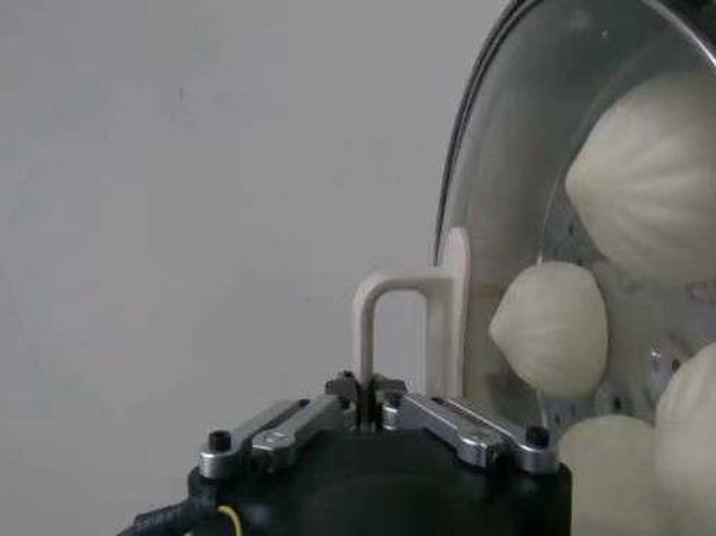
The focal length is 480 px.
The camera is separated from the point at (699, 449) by 14.8 centimetres.
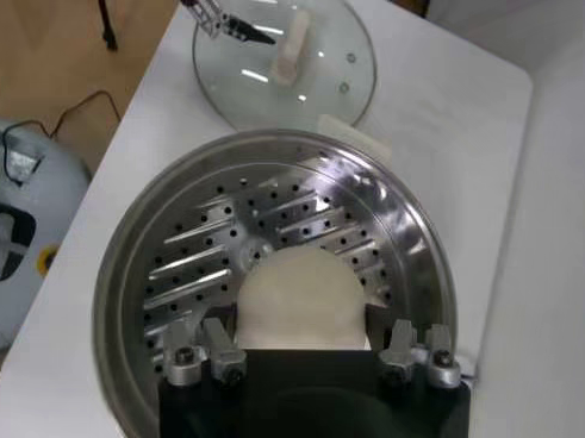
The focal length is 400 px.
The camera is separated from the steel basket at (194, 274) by 36.7 centimetres.
